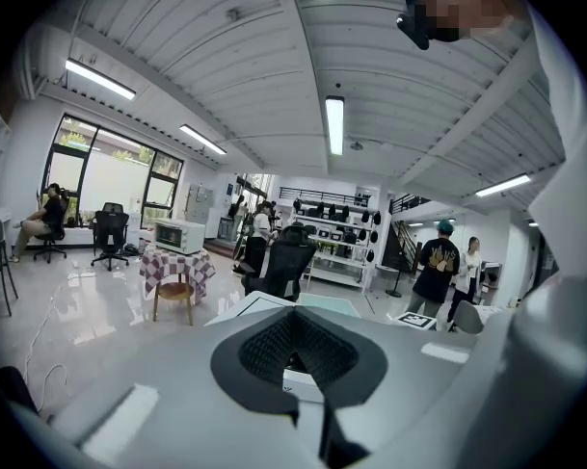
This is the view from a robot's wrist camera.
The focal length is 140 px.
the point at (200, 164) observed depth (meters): 3.9
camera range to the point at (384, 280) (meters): 3.3
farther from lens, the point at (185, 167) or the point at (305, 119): point at (185, 167)
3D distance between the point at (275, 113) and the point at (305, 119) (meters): 0.5
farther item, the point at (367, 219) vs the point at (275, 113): point at (367, 219)
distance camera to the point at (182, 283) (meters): 1.4
